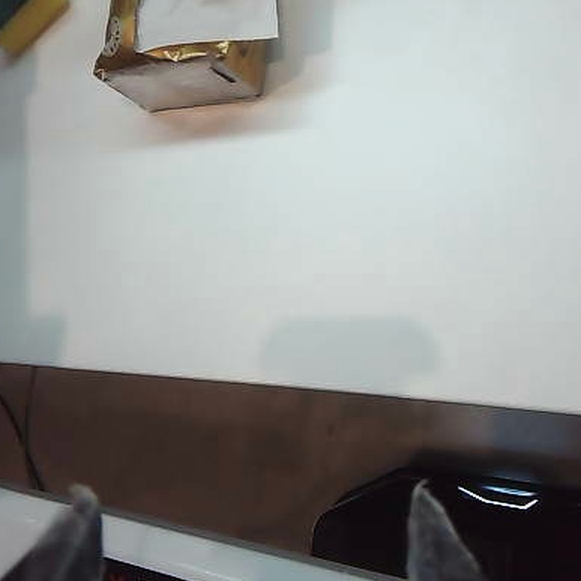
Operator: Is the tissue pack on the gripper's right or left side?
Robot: left
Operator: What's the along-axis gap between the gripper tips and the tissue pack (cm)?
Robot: 33.0 centimeters
